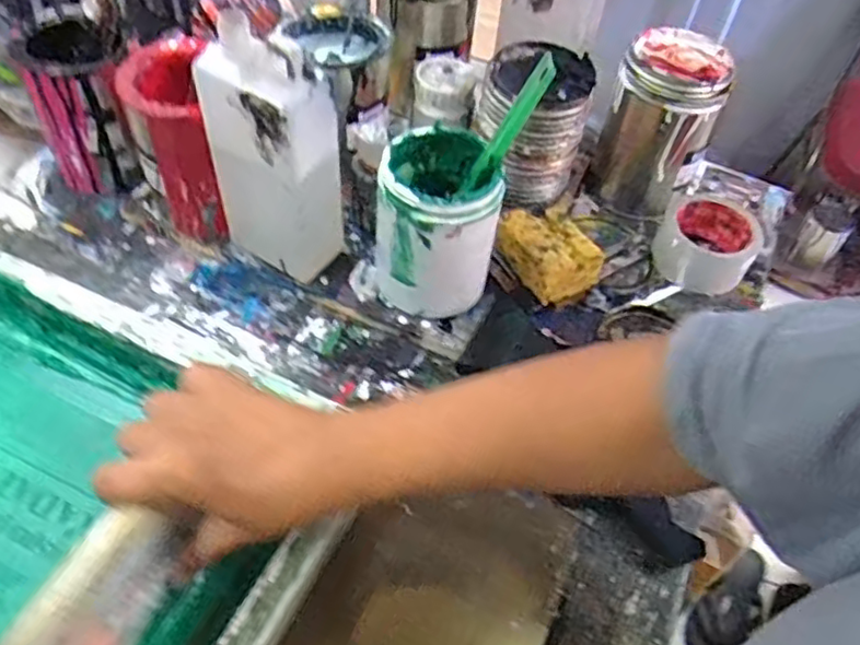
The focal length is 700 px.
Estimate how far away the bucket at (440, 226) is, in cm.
60.2
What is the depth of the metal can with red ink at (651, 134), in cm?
73.9
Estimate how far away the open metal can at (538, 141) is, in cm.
69.0
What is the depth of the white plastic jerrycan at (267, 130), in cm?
59.5
